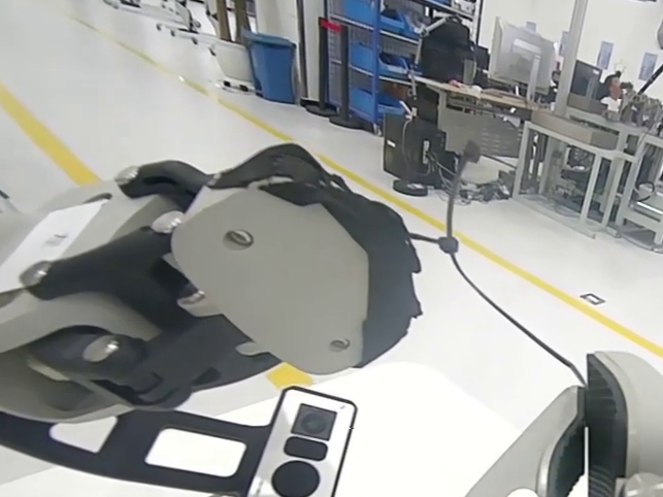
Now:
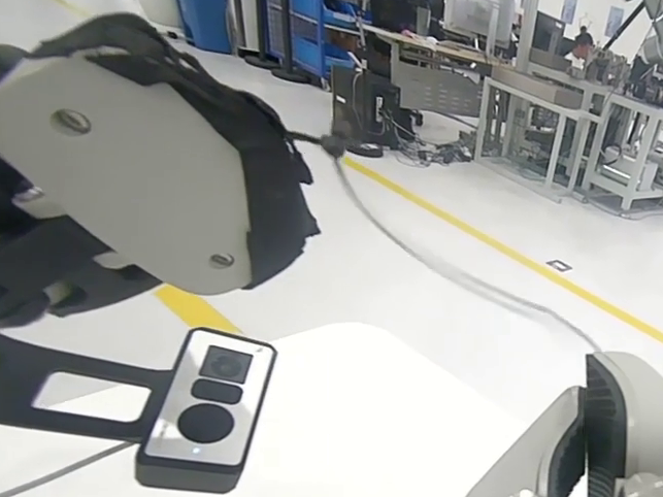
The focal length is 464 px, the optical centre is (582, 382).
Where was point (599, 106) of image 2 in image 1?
[633, 146]
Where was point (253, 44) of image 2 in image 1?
[314, 95]
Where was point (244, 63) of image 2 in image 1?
[306, 112]
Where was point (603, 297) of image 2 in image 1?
[636, 330]
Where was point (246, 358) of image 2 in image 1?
[331, 415]
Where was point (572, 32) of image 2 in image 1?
[606, 76]
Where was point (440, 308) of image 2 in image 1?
[477, 340]
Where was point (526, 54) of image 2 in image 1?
[564, 99]
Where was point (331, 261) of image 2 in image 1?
hidden
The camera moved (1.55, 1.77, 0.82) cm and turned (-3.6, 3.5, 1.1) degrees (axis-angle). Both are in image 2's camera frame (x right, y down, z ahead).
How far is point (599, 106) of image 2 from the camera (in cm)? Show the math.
Match in image 1: (633, 146)
Lens distortion: small
Without the rotation = (633, 146) rotated by (3.6, -3.5, -1.1) degrees = (601, 109)
Shift in y = 109 − 106 = 3 px, too small to triangulate
Estimated depth ≈ 371.1 cm
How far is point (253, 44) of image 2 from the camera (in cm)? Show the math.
Match in image 1: (314, 95)
Lens distortion: small
Without the rotation = (314, 95) rotated by (3.6, -3.5, -1.1) degrees = (256, 46)
Shift in x = 256 − 253 = 3 px, too small to triangulate
Estimated depth ≈ 412.4 cm
